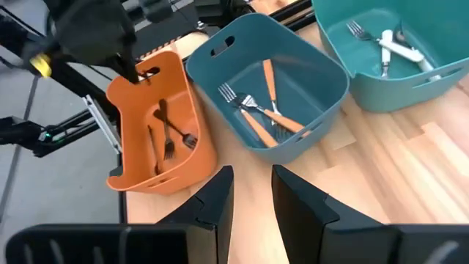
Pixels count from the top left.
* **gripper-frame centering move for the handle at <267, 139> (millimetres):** right 55; down 115
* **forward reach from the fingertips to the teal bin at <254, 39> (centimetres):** 44
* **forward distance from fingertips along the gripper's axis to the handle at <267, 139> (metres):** 0.32
